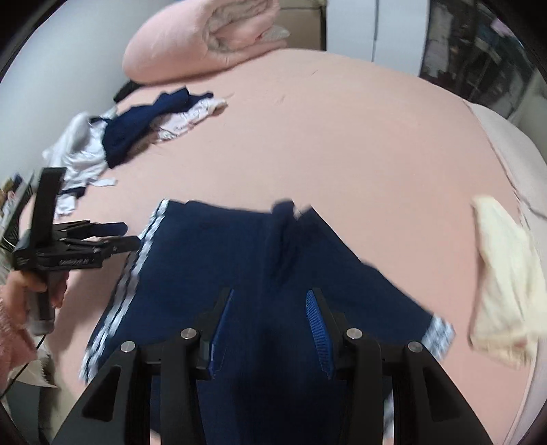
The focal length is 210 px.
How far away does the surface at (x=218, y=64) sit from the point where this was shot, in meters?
0.589
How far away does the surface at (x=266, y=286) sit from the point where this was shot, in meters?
0.199
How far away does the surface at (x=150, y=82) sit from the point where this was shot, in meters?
0.665
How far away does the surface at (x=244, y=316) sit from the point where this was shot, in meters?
0.187
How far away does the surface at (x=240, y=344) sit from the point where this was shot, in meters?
0.173
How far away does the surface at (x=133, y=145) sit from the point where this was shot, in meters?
0.362
